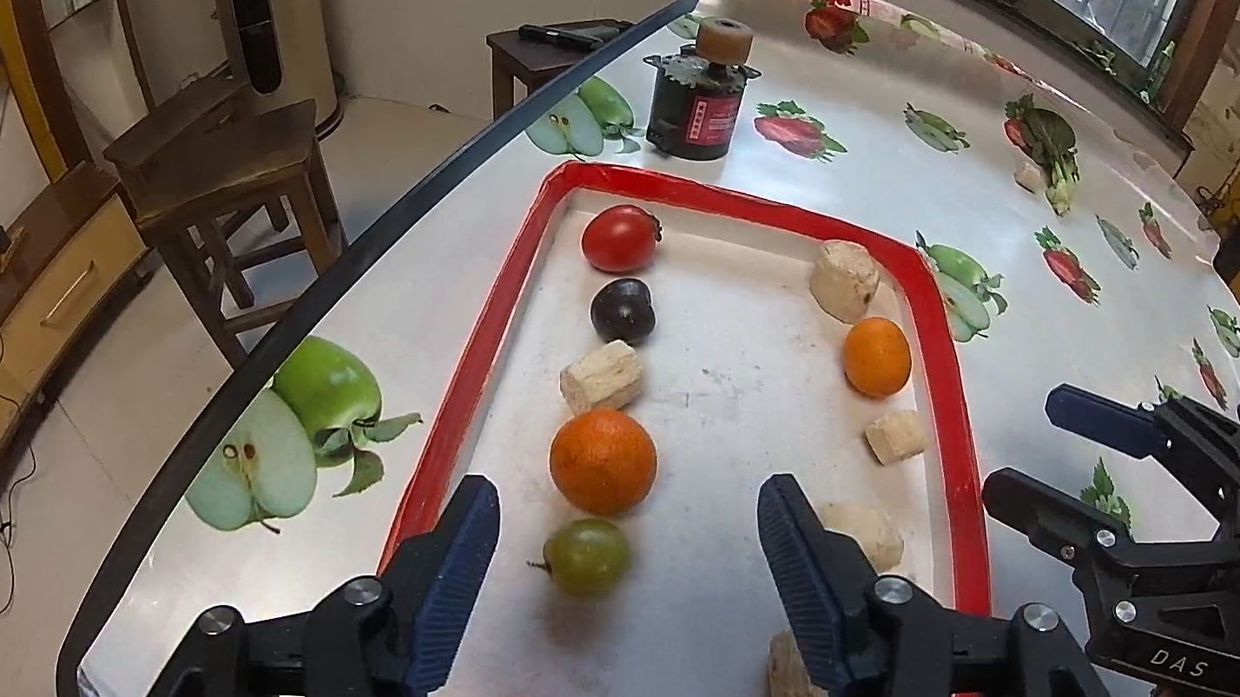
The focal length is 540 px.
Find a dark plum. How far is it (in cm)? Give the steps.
Position in the image: (622, 310)
Opposite edges: (591, 321), (652, 306)
Size in pixels = sqrt((652 - 591)^2 + (321 - 306)^2) = 63 px
Real size ≈ 2.6 cm
Distance from the camera = focal length * real size / size in pixels = 540 * 2.6 / 63 = 22.3 cm
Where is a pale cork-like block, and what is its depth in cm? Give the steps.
Position in the image: (600, 375)
Opposite edges: (565, 400), (642, 362)
Size in pixels = sqrt((642 - 565)^2 + (400 - 362)^2) = 86 px
Real size ≈ 3.2 cm
Distance from the camera = focal length * real size / size in pixels = 540 * 3.2 / 86 = 20.1 cm
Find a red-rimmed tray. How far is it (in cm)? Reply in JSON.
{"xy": [941, 334], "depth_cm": 23.1}
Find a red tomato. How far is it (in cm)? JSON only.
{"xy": [620, 239], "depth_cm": 23.7}
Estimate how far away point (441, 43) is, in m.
1.491
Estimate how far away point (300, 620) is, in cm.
6.9
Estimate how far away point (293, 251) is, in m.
1.091
